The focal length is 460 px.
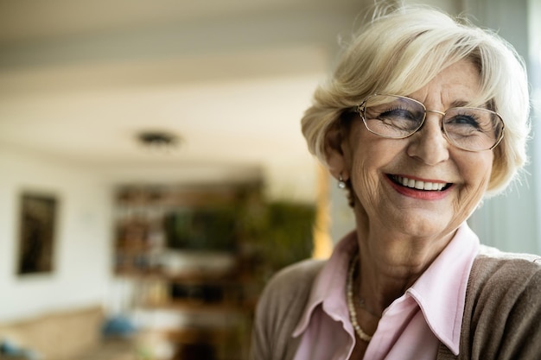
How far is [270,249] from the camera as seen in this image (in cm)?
397

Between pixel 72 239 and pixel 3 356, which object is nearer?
pixel 3 356

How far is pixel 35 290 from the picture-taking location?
5684 mm

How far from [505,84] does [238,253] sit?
6.65 metres

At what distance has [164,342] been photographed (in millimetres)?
7156

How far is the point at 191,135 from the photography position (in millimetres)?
4852

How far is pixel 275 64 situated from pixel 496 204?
4.83 feet

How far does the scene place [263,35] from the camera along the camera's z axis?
2221mm

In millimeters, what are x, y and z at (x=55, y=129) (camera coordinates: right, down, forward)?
(-2068, -483, 4477)

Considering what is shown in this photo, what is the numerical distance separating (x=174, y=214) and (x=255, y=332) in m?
6.53

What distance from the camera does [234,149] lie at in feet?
18.3

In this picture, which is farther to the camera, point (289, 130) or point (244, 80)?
point (289, 130)

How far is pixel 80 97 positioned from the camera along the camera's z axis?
3.28 meters

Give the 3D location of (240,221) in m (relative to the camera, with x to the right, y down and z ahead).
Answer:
(-0.40, 0.56, 6.25)

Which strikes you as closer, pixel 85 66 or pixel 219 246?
pixel 85 66

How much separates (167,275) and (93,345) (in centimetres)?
161

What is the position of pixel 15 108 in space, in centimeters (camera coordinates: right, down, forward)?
(-199, -56, 362)

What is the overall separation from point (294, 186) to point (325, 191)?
145cm

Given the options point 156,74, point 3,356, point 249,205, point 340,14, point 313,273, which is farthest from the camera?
point 249,205

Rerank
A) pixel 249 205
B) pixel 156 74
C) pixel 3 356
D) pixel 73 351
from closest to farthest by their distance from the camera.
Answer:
pixel 156 74, pixel 3 356, pixel 73 351, pixel 249 205

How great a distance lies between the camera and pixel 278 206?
13.5 feet

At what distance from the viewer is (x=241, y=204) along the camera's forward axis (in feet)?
22.1

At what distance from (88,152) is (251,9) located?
162 inches
